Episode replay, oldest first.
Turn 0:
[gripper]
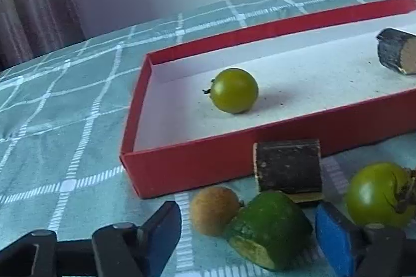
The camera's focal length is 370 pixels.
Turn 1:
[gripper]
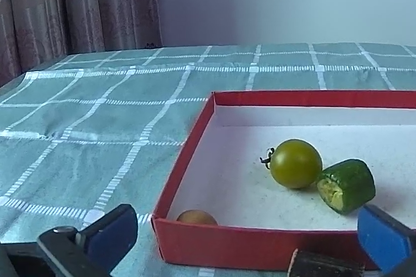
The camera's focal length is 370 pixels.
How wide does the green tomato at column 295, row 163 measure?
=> 3.6 centimetres
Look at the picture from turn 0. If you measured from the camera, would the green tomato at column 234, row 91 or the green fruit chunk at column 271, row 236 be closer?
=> The green fruit chunk
